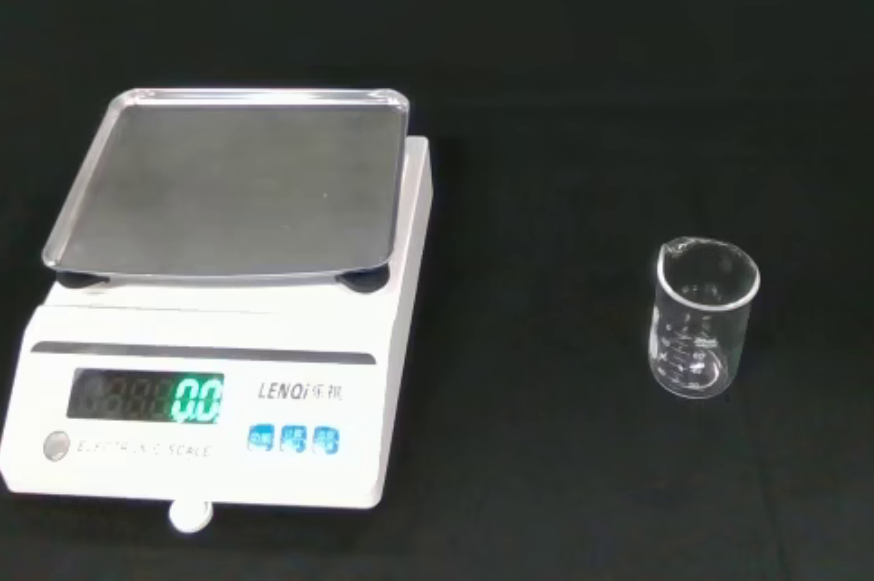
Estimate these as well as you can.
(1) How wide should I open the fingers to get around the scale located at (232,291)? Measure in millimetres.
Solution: 187 millimetres
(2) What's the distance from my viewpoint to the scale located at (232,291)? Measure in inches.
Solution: 23 inches
